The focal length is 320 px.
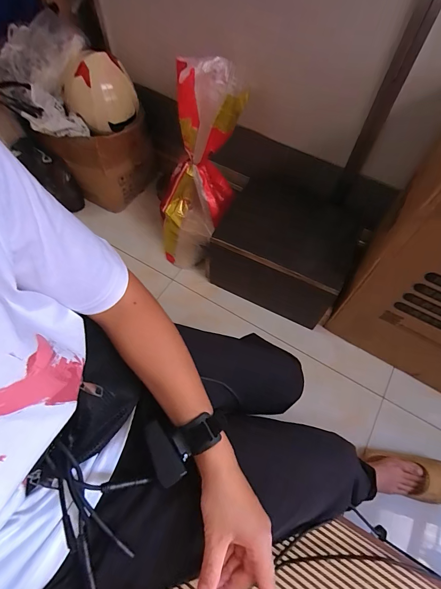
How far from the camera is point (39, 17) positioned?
107.3 cm

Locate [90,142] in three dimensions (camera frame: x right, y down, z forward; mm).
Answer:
(-448, -525, 1109)

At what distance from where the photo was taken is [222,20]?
2.884 feet

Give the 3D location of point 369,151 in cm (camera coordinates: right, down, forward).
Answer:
(47.3, -45.3, 101.8)

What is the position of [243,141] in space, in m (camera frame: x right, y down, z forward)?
(0.080, -0.530, 1.111)

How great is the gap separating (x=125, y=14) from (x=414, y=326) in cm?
128.5

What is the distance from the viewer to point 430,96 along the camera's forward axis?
78.9cm

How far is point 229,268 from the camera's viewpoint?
1115 mm

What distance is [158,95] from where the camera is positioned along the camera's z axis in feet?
3.84

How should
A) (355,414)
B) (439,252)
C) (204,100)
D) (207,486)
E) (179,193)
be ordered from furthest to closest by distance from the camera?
(179,193) → (355,414) → (204,100) → (439,252) → (207,486)

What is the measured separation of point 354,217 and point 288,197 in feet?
0.79

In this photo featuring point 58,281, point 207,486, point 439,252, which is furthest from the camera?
point 439,252

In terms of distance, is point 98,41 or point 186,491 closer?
point 186,491

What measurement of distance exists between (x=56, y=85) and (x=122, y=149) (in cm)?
27.2

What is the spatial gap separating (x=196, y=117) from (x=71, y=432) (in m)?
0.86

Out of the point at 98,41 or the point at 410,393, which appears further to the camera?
the point at 98,41

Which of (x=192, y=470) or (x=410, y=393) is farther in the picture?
(x=410, y=393)

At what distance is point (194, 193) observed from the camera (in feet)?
3.52

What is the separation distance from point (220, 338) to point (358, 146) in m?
0.84

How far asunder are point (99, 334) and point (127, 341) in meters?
0.04

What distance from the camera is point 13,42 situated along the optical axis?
3.444 feet

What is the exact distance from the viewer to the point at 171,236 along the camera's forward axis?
3.745 feet

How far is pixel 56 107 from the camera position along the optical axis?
1089 millimetres
